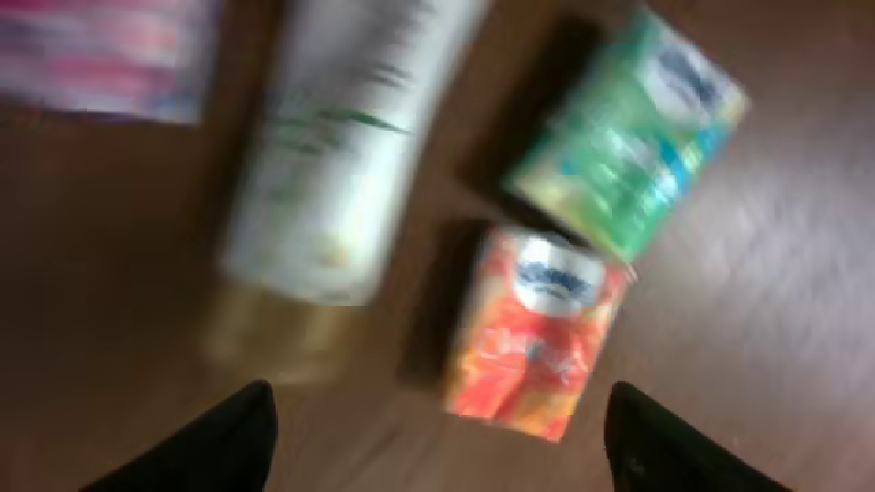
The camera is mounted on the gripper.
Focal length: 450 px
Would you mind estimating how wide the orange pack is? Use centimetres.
5.3
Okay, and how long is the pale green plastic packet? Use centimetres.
7.0
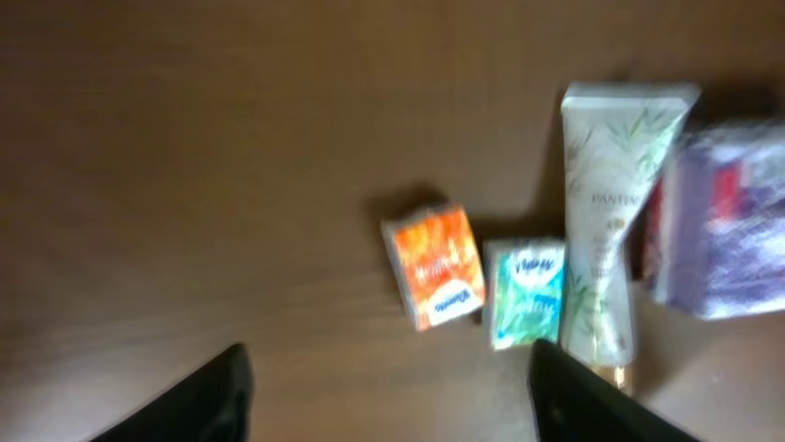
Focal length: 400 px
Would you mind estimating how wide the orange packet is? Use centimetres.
5.5
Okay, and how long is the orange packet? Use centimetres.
7.8
